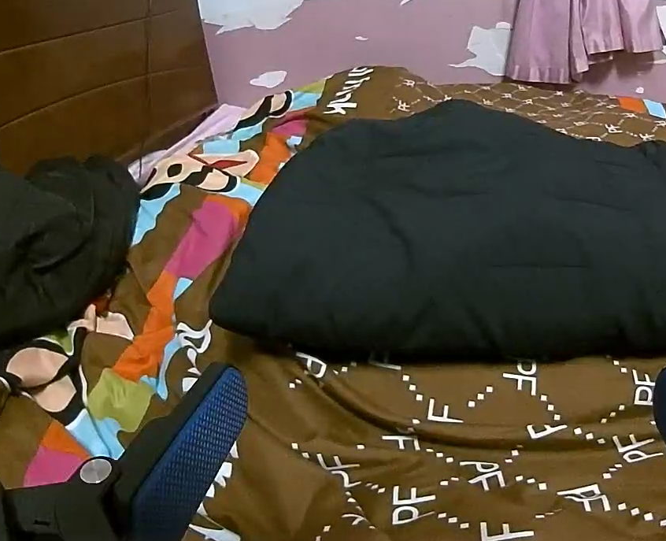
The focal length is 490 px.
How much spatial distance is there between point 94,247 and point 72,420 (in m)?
0.195

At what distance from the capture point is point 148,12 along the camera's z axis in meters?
1.072

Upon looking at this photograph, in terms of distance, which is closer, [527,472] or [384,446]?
[527,472]

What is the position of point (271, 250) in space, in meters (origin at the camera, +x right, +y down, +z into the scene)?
(-0.045, -0.014, 0.350)

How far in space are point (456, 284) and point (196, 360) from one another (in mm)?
239

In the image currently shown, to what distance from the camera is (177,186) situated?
759 mm

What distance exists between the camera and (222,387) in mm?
109

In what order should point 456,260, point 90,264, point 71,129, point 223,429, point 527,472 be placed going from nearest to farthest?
point 223,429
point 527,472
point 456,260
point 90,264
point 71,129

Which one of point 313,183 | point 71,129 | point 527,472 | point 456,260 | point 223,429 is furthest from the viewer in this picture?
point 71,129

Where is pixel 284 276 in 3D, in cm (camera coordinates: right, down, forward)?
(-3.4, 0.4, 33.5)

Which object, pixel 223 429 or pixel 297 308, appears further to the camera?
pixel 297 308

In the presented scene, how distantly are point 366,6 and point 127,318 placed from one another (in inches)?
47.16

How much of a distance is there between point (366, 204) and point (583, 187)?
0.583 feet

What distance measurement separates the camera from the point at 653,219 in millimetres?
323

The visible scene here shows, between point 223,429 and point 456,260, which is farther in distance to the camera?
point 456,260

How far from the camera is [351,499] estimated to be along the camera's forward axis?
0.267m

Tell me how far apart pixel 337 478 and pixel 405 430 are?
66 mm

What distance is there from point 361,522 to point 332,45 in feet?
4.646

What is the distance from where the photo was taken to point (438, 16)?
4.170ft

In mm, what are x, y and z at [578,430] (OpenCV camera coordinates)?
(158, 112, 280)

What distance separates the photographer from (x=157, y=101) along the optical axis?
3.797 feet

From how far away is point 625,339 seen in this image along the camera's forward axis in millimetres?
308

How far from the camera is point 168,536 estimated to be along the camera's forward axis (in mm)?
79
